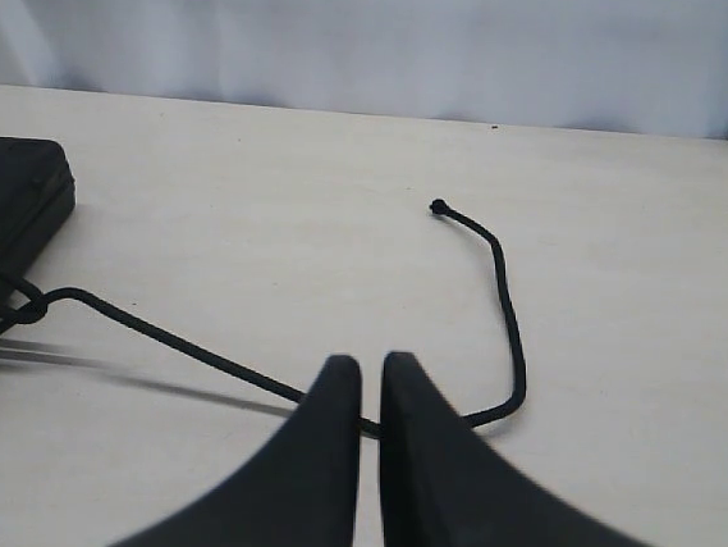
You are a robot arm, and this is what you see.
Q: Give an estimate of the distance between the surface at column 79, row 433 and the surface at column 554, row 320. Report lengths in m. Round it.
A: I get 0.31 m.
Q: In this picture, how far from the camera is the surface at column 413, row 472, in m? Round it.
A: It's roughly 0.08 m from the lens.
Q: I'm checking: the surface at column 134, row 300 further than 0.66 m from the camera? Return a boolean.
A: False
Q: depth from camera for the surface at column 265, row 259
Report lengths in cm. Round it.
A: 47 cm, roughly.
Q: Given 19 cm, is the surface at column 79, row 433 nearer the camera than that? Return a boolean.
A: False
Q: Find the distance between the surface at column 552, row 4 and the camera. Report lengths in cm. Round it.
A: I'd estimate 64 cm.
